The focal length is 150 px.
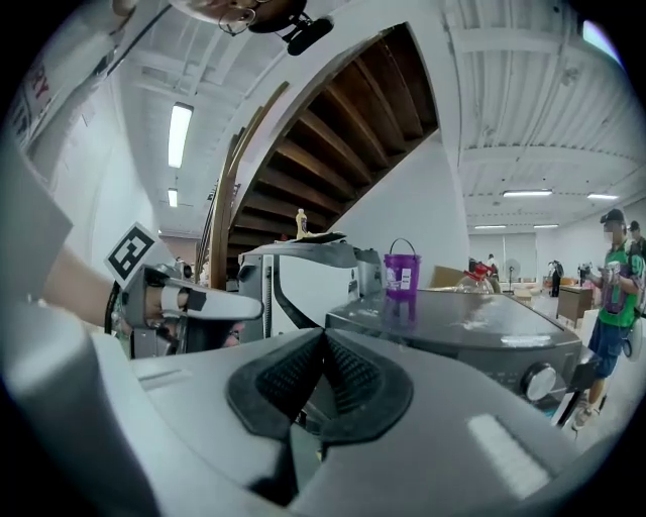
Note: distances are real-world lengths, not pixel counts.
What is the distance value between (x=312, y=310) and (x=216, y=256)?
3.904 feet

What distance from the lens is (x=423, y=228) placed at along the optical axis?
1.457 metres

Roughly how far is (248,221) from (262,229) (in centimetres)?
18.5

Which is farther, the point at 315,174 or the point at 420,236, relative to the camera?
the point at 420,236

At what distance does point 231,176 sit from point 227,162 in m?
0.165

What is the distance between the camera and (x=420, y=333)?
0.820ft

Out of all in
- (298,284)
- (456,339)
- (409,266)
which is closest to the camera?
(456,339)

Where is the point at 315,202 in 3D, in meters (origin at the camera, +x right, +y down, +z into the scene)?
(-0.115, -0.568, 1.618)

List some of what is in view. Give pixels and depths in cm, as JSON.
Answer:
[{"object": "purple bucket", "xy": [401, 272], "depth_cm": 58.4}]

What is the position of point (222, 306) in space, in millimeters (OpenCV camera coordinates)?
(-92, 47, 117)

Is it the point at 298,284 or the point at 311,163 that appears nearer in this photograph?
the point at 298,284

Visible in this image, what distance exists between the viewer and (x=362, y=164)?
149.9 centimetres

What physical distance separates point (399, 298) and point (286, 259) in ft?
1.655

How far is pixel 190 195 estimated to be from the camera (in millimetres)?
3002

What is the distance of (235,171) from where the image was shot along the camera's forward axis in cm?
131.3

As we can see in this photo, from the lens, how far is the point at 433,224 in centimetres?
140.1

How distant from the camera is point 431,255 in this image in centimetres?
141.7

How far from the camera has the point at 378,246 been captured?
1.738m
